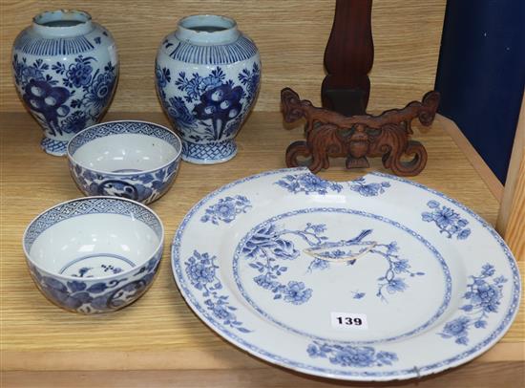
[request] From the camera, how far is the carved wooden stand? Measure in m.
[reply] 1.32 metres
[request] How far is the blue and white vase located at (208, 84) located from the point at (315, 88)? Measure in m.
[reply] 0.25 metres
[request] distance from camera to the blue and white vase located at (208, 84)? Measure in m.
[reply] 1.30 metres
[request] What is the Euclidean distance between the blue and white bowl located at (94, 252) and the carved wooden stand located at (357, 136)? Measure in m.
[reply] 0.36 metres
[request] Which one is more in the foreground, the point at (56, 148) or the point at (406, 321)?
[reply] the point at (406, 321)
[request] the depth at the blue and white bowl located at (94, 252)? Measure in m.
[reply] 1.21 metres
[request] How far is the point at (315, 88) from me, looking through this camera? Measure in m.
[reply] 1.51 metres
[request] Depth of the point at (258, 230) from the viewer? Measure in m.
[reply] 1.25 metres
